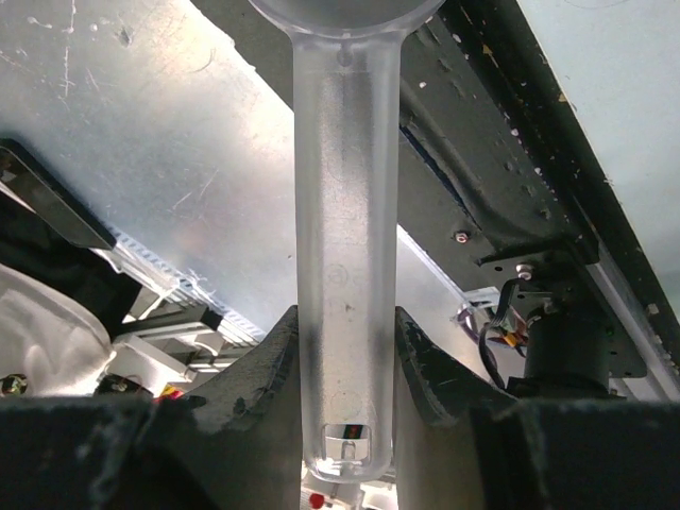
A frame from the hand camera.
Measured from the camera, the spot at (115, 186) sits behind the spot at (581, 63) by 25.0 cm.
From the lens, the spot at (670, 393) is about 44.2 cm away.
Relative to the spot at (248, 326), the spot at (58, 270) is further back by 13.0 cm.
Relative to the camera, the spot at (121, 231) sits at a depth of 55.5 cm.
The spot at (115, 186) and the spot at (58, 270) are 43.3 cm apart.
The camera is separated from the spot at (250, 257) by 50.1 cm.
